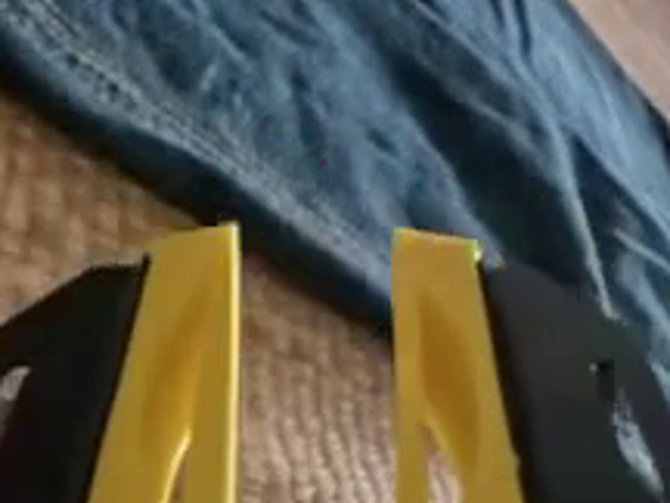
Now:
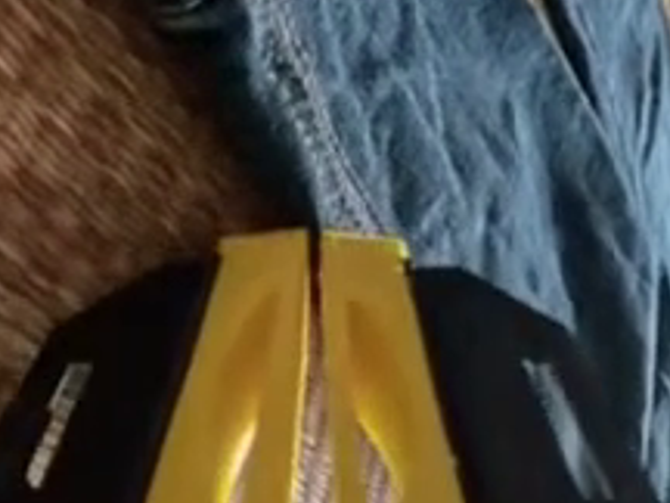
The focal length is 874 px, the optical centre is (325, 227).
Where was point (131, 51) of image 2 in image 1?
out of view
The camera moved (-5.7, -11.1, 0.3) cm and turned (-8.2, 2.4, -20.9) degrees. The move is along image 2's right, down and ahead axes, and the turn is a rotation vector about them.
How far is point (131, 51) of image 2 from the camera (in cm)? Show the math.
In image 1: out of view, so can't triangulate
Depth ≈ 18.7 cm
